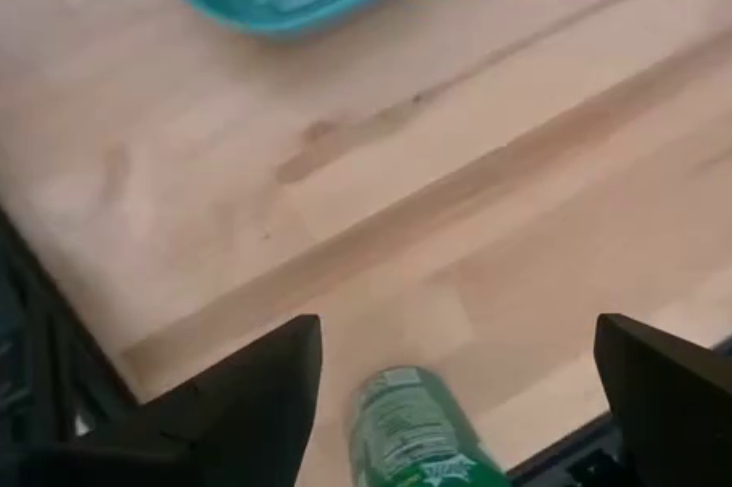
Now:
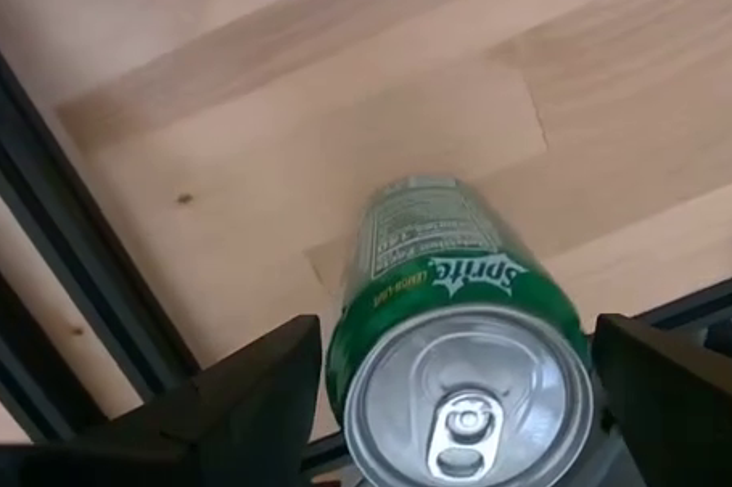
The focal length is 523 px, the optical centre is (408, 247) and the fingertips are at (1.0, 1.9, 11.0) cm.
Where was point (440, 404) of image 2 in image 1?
out of view
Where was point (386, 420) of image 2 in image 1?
out of view
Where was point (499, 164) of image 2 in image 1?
[445, 351]
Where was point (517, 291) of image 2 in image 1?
[472, 479]
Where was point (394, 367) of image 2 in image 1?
out of view
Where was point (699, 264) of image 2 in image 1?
[584, 404]
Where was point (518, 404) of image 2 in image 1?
out of view
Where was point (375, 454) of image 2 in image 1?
out of view
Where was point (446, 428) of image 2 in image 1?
out of view
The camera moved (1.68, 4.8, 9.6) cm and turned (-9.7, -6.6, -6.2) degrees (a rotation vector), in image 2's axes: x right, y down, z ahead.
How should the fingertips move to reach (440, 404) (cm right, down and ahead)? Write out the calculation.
Same point in image 1: out of view, so can't triangulate
Estimated depth ≈ 10.5 cm
Right of the camera = (x - centre x) · depth / focal length = (440 - 408) · 10.5 / 523 = 0.6 cm
Down from the camera = (y - centre y) · depth / focal length = (404 - 247) · 10.5 / 523 = 3.2 cm
From the fingertips = (right, down, depth) - fingertips = (0.6, 3.2, 10.5) - (1.0, 1.9, 11.0) = (-0.4, 1.3, -0.5) cm
Between the fingers? maybe
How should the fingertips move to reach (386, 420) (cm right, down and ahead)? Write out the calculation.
Same point in image 1: out of view, so can't triangulate
Estimated depth ≈ 10.7 cm
Right of the camera = (x - centre x) · depth / focal length = (386 - 408) · 10.7 / 523 = -0.5 cm
Down from the camera = (y - centre y) · depth / focal length = (420 - 247) · 10.7 / 523 = 3.5 cm
From the fingertips = (right, down, depth) - fingertips = (-0.5, 3.5, 10.7) - (1.0, 1.9, 11.0) = (-1.5, 1.6, -0.3) cm
Between the fingers? maybe
